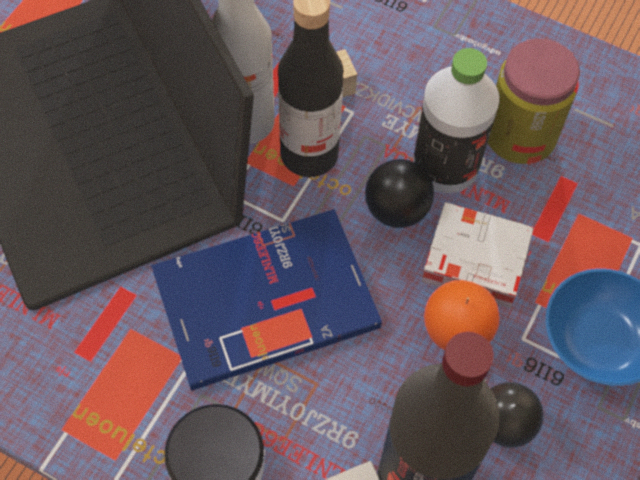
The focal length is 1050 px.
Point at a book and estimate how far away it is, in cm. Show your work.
Pixel: (264, 298)
Edge pixels: (171, 327), (358, 266)
Apparent size = sqrt((358 - 171)^2 + (327 - 266)^2) = 197 px
Physical size ≈ 18.4 cm
Distance = focal length * physical size / apparent size = 1050 * 18.4 / 197 = 98.1 cm
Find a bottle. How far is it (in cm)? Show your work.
Pixel: (310, 93)
Edge pixels: (278, 88), (342, 88)
Apparent size = 342 - 278 = 64 px
Physical size ≈ 5.8 cm
Distance = focal length * physical size / apparent size = 1050 * 5.8 / 64 = 95.2 cm
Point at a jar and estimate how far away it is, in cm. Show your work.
Pixel: (533, 100)
Edge pixels: (511, 161), (551, 41)
Apparent size = sqrt((551 - 511)^2 + (161 - 41)^2) = 126 px
Physical size ≈ 12.8 cm
Distance = focal length * physical size / apparent size = 1050 * 12.8 / 126 = 106.7 cm
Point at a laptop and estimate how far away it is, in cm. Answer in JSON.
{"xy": [116, 141], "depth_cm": 106.0}
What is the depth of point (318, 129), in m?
0.985
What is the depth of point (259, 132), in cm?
106.5
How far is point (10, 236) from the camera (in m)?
1.010
